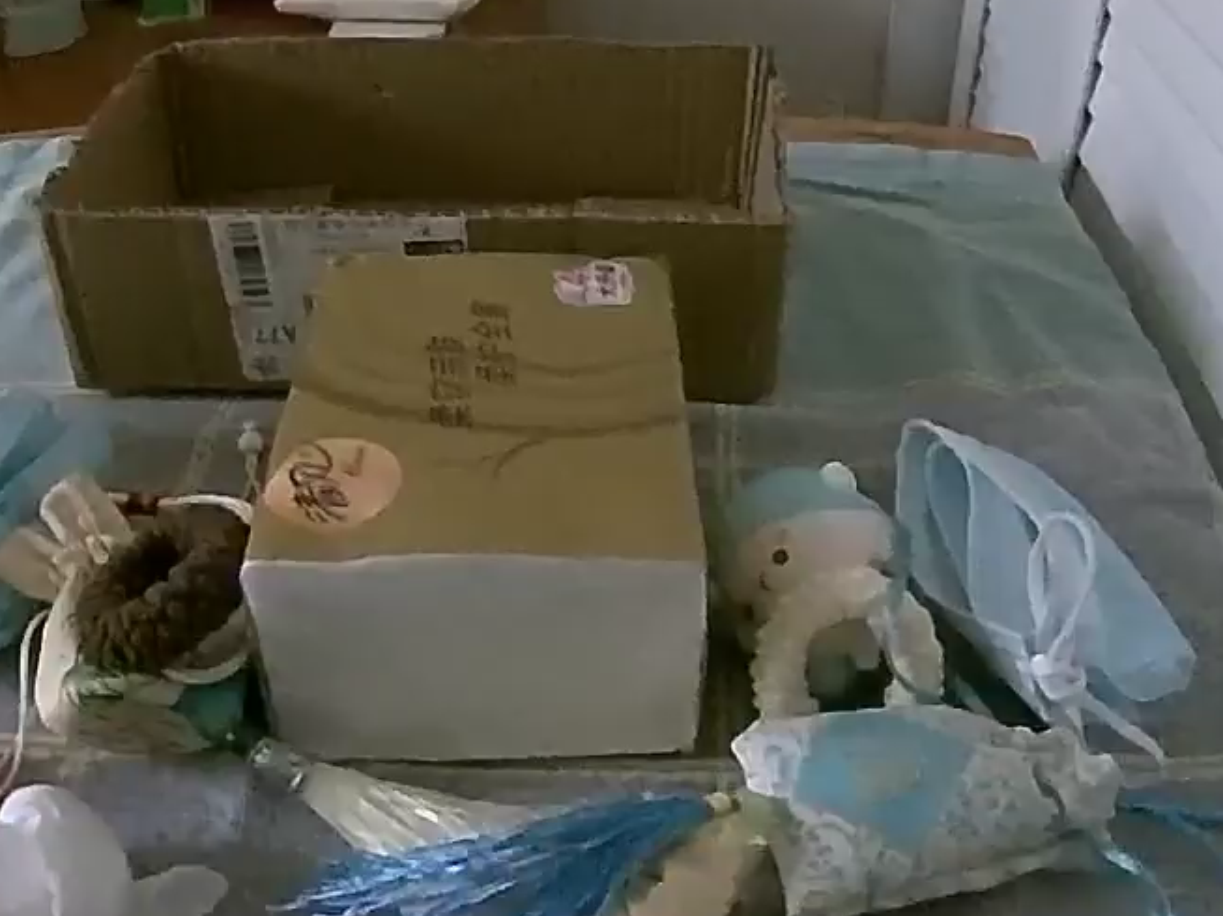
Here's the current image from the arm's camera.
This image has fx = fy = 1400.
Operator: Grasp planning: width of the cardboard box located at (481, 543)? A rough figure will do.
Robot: about 0.09 m
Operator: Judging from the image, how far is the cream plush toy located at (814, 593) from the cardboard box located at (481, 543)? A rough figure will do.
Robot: about 0.07 m
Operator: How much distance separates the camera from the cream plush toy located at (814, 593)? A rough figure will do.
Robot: about 0.30 m
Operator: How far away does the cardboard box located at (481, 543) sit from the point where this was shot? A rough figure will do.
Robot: about 0.28 m
